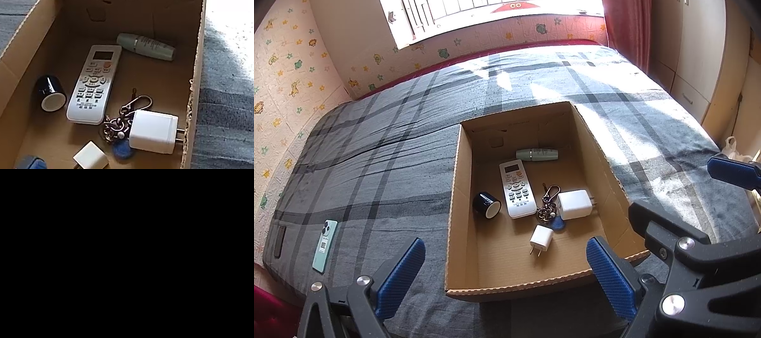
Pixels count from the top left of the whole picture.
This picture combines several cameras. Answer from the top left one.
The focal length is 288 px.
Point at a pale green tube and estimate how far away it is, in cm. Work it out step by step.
Position in the image: (146, 46)
Edges: (116, 37), (173, 55)
Span in the image = sqrt((173 - 116)^2 + (55 - 37)^2) = 60 px
True span: about 8.7 cm
Distance from the camera = focal length * true span / span in the image = 288 * 8.7 / 60 = 41.8 cm
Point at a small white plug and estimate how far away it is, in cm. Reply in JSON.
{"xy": [90, 161], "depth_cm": 29.1}
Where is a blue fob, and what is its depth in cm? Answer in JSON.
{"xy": [123, 150], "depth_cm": 32.0}
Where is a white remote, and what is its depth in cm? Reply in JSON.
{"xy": [94, 84], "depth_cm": 36.0}
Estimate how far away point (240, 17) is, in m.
0.460
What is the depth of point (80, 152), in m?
0.298
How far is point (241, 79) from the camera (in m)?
0.385
